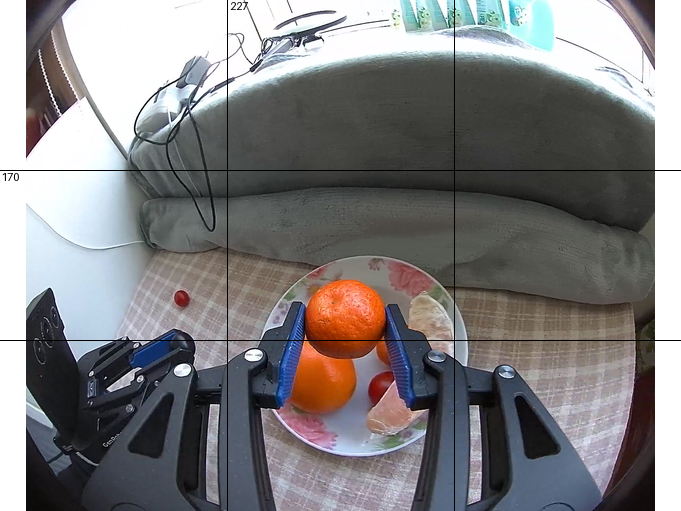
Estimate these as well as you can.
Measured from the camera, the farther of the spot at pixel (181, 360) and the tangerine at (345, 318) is the spot at pixel (181, 360).
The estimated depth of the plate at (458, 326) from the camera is 6.7 in.
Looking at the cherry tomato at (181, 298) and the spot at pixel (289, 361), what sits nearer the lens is the spot at pixel (289, 361).
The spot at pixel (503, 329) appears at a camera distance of 7.2 in.
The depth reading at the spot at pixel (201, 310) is 11.5 in.
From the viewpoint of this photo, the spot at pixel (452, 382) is 2.4 in away.
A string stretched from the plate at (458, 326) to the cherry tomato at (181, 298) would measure 14.0 in.
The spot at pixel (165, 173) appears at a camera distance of 13.0 in.
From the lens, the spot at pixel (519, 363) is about 6.2 in away.
